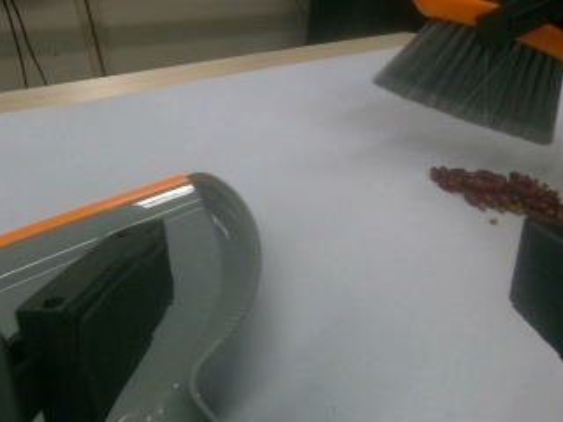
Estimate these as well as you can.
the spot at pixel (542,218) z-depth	25.5 centimetres.
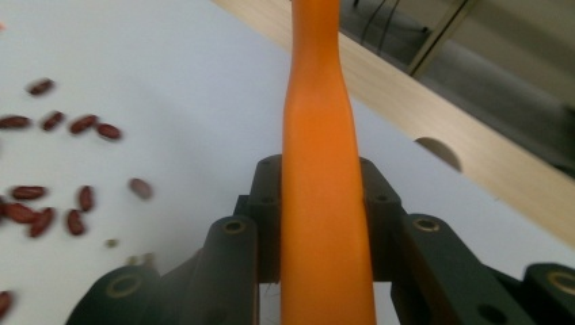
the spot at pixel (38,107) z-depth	18.5 centimetres.
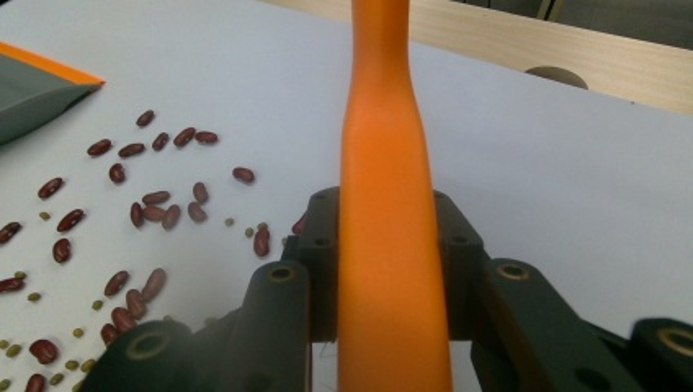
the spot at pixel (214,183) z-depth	22.1 centimetres.
